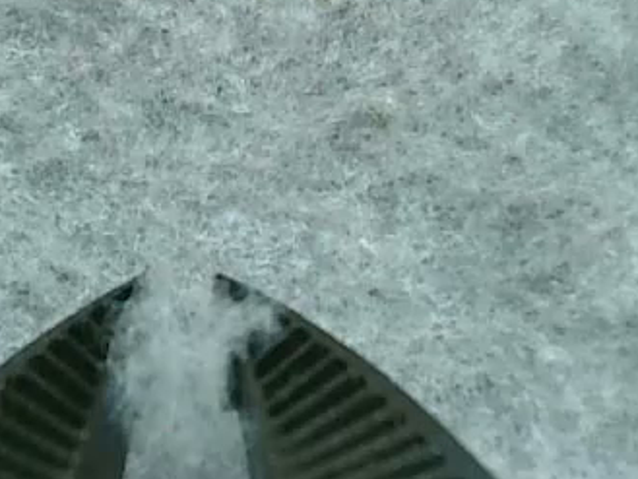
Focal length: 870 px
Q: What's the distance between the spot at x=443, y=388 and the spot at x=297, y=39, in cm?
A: 6.0 cm
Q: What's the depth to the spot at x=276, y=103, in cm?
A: 14.1 cm
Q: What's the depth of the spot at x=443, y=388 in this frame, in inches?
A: 5.6 in
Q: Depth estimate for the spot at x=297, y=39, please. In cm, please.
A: 14.1 cm
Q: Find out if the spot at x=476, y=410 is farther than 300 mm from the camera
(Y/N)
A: N
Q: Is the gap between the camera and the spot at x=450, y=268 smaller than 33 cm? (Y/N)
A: Y
